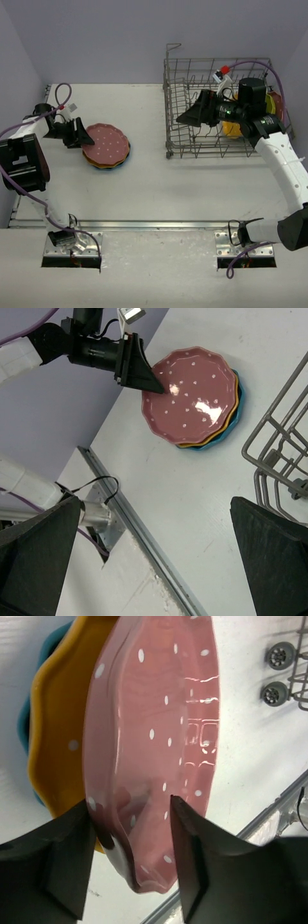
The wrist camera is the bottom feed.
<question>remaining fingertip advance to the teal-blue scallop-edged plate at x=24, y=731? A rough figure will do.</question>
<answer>0.05 metres</answer>
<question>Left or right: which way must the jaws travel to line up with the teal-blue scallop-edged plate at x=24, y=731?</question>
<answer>left</answer>
